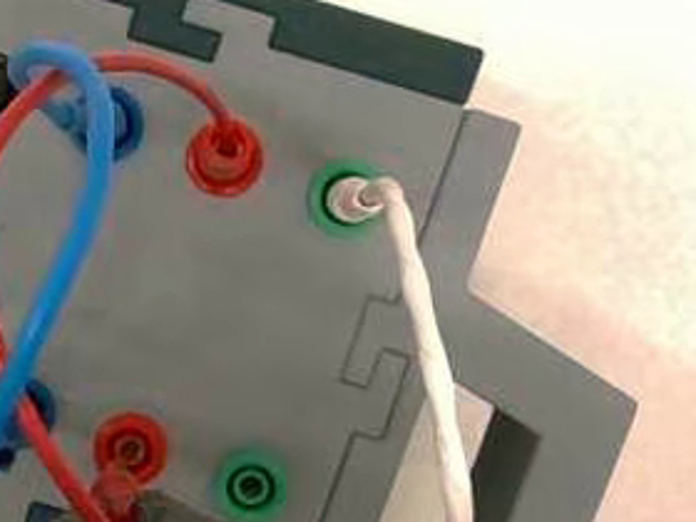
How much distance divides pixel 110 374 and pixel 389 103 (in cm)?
7.1

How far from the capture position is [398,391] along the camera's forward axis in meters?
0.20

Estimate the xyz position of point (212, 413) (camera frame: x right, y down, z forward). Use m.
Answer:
(-0.026, 0.029, 0.200)

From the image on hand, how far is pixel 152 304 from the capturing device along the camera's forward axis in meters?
0.20

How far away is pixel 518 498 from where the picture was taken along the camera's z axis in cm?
21.0

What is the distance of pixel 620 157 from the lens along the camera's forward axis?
0.30 meters

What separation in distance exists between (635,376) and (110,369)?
16.0 cm

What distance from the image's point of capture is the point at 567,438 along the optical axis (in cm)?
21.1

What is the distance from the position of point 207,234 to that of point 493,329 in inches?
2.17

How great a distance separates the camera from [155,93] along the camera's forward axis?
0.20 metres

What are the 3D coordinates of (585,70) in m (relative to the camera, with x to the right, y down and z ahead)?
(0.056, -0.047, 0.296)

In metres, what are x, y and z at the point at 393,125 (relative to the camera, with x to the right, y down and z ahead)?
(0.007, -0.024, 0.202)

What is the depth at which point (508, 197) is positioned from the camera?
296 mm

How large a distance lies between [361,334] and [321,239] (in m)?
0.02

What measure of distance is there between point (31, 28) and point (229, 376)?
0.245ft

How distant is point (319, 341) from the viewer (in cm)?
20.2

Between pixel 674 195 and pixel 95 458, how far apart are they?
0.17 m

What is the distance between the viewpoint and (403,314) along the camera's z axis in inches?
8.04
